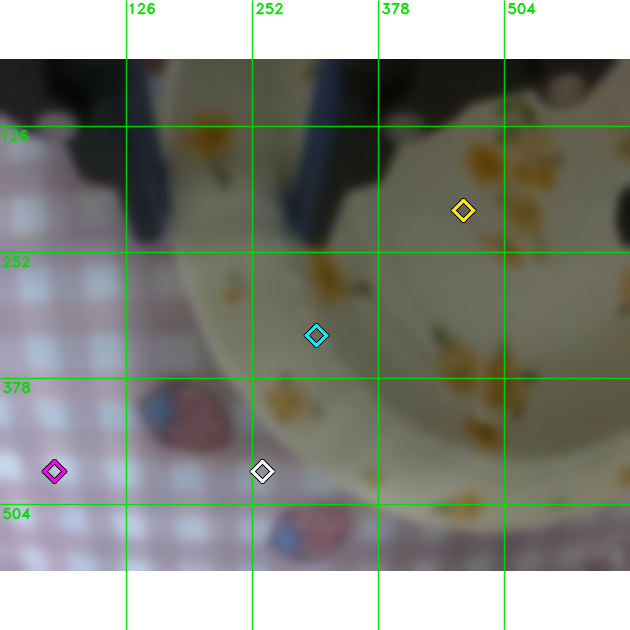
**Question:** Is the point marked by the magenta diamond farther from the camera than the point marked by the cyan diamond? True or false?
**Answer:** True

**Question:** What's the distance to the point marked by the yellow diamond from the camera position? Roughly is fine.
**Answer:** The point marked by the yellow diamond sits about 6 inches away.

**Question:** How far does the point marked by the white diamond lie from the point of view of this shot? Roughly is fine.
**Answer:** Maybe 7 inches.

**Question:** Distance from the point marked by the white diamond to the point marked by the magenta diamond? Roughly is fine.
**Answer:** About 3 inches.

